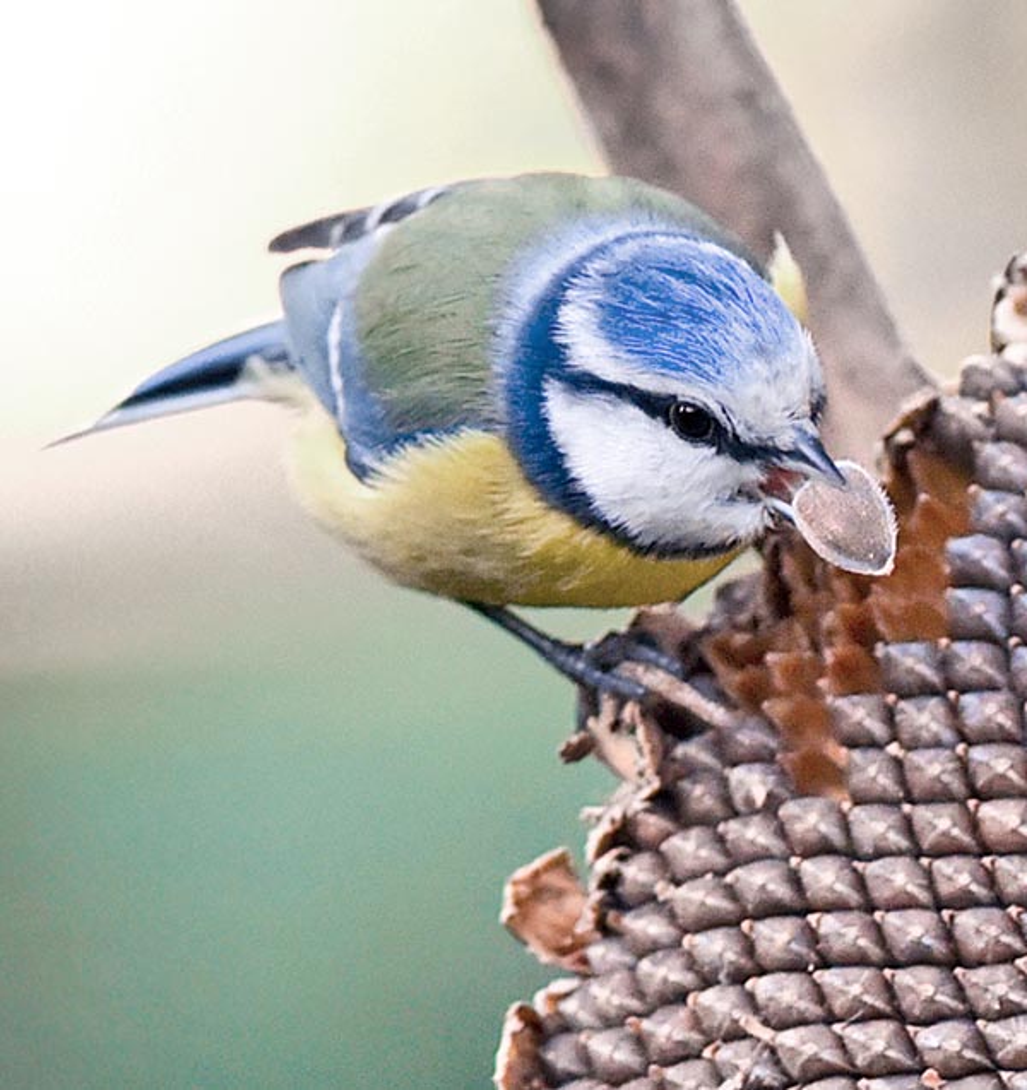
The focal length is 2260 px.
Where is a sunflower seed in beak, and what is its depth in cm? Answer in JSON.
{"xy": [848, 521], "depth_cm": 18.7}
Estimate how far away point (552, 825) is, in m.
0.299
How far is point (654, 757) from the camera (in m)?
0.192
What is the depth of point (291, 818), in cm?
30.4
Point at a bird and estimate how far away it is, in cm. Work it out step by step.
Position in the image: (529, 399)
Edges: (149, 379), (822, 445)
Apparent span = √((822 - 149)² + (445 - 379)²) = 676 px
Physical span ≈ 6.7 cm
Depth = focal length × physical span / apparent span = 2260 × 6.7 / 676 = 22.4 cm
